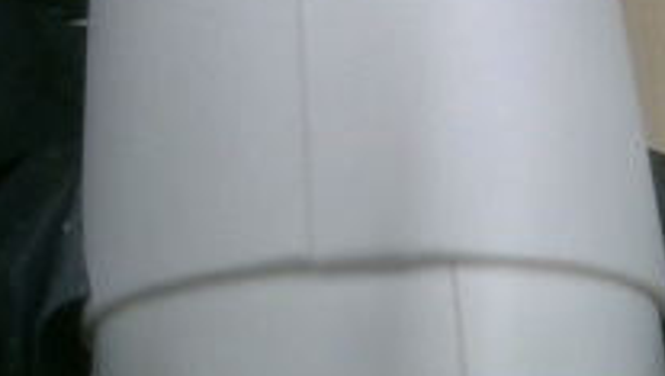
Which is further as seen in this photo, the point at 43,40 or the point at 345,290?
the point at 43,40

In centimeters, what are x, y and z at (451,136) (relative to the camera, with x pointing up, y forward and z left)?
(0.5, 6.4, -1.1)

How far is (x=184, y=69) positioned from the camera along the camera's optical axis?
2.62 inches

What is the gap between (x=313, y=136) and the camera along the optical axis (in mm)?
62

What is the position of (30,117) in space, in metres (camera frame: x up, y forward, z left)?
(0.030, 0.292, 0.131)

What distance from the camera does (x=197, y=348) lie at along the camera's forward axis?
0.203 feet

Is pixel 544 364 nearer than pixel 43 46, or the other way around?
pixel 544 364

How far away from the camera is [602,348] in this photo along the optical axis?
0.218ft

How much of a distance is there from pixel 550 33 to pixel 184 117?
0.037 meters

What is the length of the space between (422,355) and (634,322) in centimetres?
2.4

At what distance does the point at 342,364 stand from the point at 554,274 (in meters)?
0.021

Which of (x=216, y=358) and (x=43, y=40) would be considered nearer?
(x=216, y=358)

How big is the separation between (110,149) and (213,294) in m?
0.020

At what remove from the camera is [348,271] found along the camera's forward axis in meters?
0.061

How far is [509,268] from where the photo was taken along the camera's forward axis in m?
0.063

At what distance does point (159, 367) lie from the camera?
0.063 meters

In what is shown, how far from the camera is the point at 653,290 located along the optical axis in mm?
73

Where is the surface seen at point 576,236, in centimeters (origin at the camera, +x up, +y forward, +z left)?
(-0.4, 6.6, -2.2)

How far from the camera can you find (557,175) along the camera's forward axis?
6.7cm

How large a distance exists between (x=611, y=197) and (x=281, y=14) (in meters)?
0.037

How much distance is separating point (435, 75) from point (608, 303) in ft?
0.087
